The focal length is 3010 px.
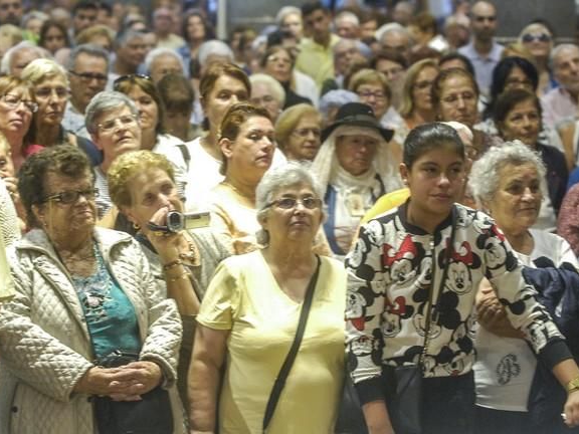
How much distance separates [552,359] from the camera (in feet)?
36.7

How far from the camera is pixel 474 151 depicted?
14329 mm

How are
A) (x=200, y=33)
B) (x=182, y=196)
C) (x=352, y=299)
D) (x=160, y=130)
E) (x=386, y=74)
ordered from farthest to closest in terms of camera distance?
(x=200, y=33), (x=386, y=74), (x=160, y=130), (x=182, y=196), (x=352, y=299)

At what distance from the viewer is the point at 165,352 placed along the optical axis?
11.1 meters

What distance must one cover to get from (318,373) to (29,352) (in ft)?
3.66

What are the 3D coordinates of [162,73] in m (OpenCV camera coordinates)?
(-0.86, -0.97, 20.36)

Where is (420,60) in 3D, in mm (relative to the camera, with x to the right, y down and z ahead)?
(882, -1051, 20204)

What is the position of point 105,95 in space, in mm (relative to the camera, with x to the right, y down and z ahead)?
(-888, -583, 14467)

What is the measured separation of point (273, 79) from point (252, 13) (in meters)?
11.1

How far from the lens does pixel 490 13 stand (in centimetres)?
2510

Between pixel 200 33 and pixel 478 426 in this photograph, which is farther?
pixel 200 33

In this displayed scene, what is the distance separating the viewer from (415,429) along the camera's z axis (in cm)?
1082

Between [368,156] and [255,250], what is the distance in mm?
3264

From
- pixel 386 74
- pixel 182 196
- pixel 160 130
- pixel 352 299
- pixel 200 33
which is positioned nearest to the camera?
pixel 352 299

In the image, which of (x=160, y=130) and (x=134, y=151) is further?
(x=160, y=130)

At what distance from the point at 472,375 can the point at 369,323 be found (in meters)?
0.61

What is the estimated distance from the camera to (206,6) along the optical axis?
32967 mm

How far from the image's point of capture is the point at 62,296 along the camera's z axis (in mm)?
10921

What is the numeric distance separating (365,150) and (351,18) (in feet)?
38.4

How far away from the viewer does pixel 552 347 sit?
11189 mm

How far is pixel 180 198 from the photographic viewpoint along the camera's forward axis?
40.6 feet

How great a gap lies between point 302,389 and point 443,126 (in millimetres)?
1109

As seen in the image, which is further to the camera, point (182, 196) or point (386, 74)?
point (386, 74)
